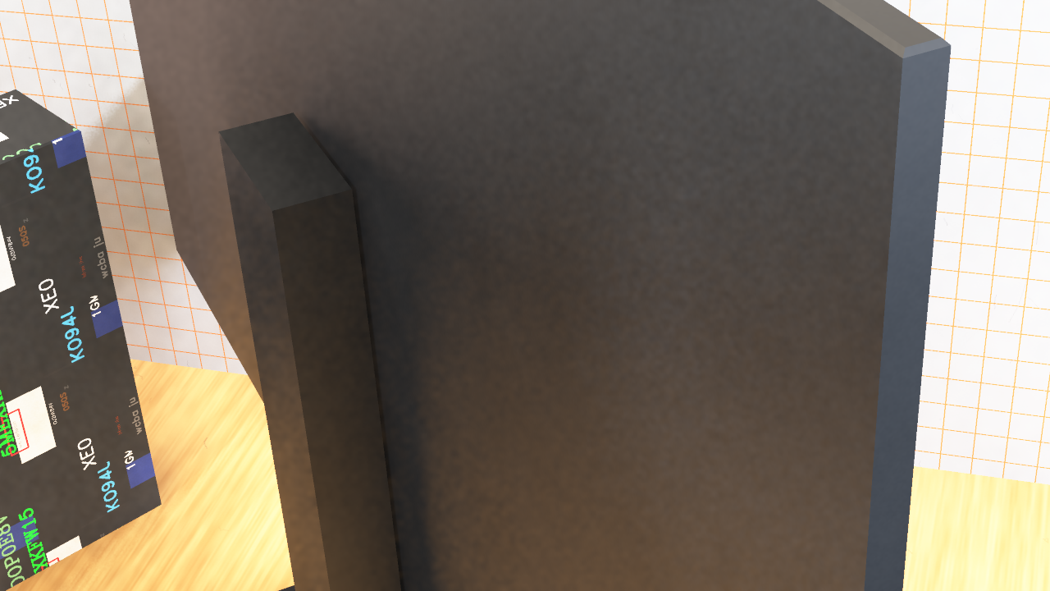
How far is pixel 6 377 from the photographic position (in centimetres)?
76.6

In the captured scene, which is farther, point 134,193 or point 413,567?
point 134,193

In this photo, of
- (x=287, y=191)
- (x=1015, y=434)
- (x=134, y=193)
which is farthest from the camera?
(x=134, y=193)

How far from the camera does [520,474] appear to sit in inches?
18.37

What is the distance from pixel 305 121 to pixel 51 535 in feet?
1.068

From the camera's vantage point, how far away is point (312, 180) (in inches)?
21.41

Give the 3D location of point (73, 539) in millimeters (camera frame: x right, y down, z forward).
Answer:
(-207, 112, 827)

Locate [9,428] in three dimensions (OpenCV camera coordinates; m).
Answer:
(-0.222, 0.057, 0.777)

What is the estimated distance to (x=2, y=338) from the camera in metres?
0.756

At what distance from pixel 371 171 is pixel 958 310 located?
0.367m

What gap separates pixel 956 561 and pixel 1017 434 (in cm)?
7.0

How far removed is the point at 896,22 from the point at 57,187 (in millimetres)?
548

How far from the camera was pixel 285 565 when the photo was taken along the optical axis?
2.679 feet

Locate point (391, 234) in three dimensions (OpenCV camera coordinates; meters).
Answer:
(-0.038, -0.018, 0.517)

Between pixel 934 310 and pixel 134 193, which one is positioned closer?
pixel 934 310

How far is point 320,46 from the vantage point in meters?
0.533

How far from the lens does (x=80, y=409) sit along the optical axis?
800 mm

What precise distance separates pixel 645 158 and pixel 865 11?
0.084m

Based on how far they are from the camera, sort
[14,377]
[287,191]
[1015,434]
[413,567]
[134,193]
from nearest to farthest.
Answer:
[287,191], [413,567], [14,377], [1015,434], [134,193]

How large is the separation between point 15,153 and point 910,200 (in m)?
0.536

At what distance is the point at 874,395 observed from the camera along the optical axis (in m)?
0.282

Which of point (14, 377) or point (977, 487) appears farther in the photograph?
point (977, 487)

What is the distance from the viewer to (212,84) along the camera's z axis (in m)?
0.697
